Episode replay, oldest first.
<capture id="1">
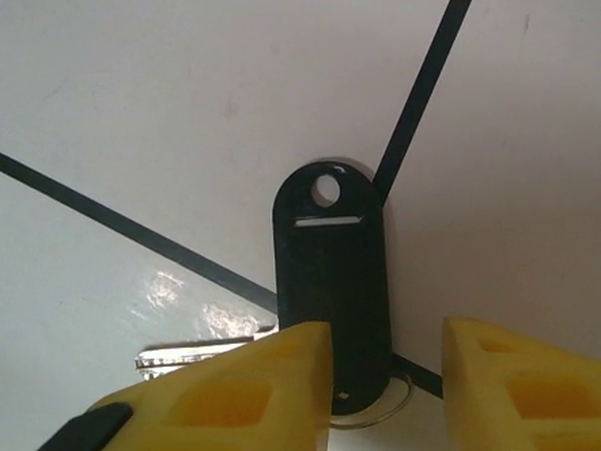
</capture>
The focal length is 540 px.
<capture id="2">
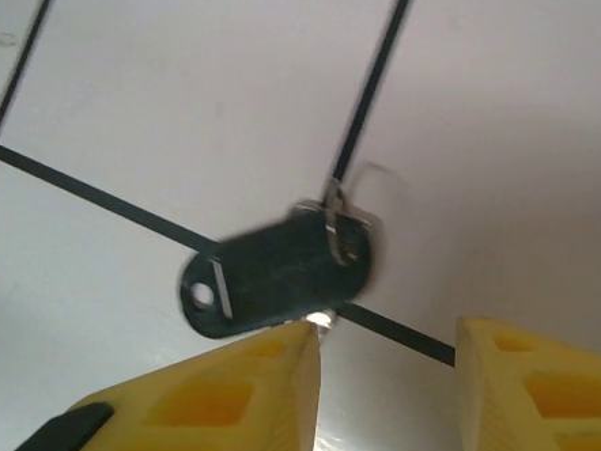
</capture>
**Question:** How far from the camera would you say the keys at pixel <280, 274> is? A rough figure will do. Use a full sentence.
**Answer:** Looking through the camera, the keys at pixel <280, 274> is about 5in away.

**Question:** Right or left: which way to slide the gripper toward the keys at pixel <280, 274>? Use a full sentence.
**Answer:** To grasp the keys at pixel <280, 274>, the jaws have to slide left.

